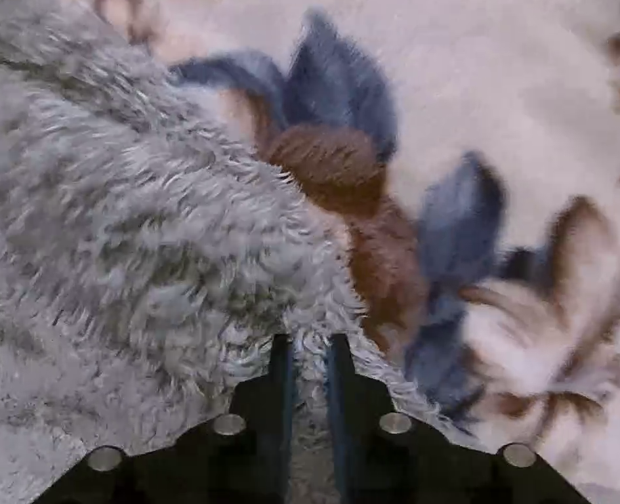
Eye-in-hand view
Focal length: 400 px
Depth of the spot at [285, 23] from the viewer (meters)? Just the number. 0.115
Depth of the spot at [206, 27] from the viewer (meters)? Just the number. 0.116
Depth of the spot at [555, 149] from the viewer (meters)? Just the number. 0.119
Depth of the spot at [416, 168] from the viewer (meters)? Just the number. 0.124
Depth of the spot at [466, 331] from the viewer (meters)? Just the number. 0.134
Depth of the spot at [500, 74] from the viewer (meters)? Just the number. 0.115
